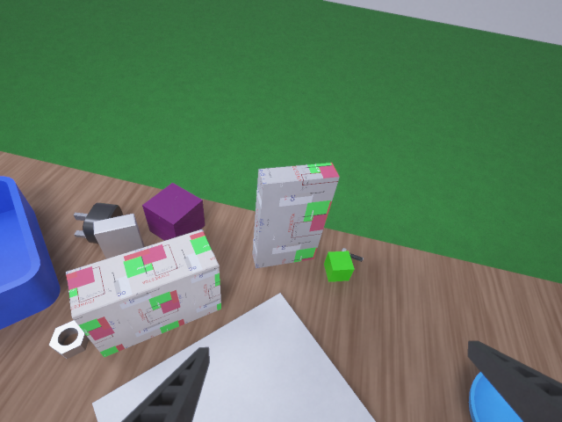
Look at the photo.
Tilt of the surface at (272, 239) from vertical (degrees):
0
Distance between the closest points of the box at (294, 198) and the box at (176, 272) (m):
0.052
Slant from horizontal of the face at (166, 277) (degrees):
2
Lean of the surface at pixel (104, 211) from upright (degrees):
89
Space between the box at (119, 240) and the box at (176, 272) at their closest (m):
0.052
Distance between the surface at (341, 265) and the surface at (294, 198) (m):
0.106
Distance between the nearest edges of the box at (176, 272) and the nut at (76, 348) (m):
0.007
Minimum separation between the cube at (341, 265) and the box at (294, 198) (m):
0.013
